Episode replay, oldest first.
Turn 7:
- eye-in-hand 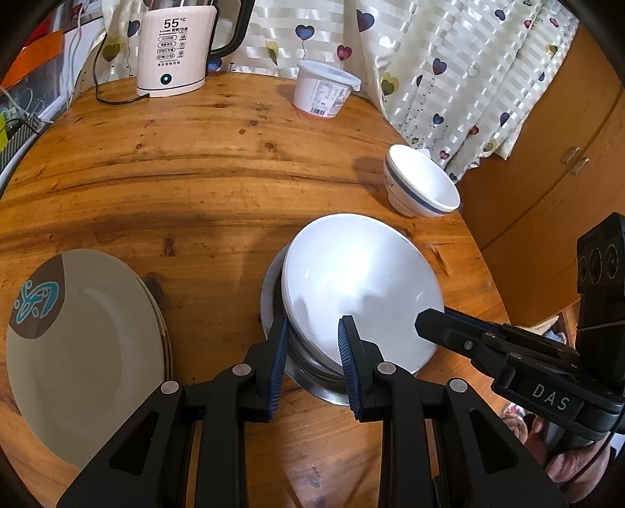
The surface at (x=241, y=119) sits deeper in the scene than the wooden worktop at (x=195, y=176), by 82 mm.
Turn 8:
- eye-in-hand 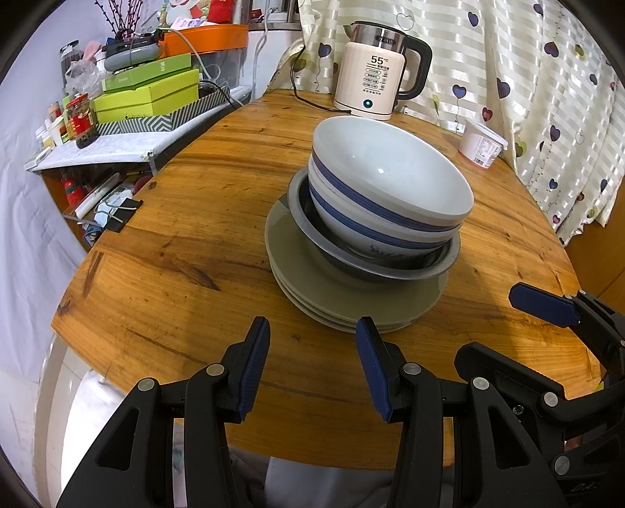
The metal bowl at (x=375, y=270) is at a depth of 121 mm.
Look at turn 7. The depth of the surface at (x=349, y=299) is 178 mm.
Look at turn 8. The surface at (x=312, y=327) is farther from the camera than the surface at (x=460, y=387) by 102 mm.
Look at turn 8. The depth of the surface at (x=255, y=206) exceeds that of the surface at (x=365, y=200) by 128 mm.
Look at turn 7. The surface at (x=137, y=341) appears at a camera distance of 108 mm.
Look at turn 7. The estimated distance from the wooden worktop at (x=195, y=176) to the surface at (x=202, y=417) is 228 mm.
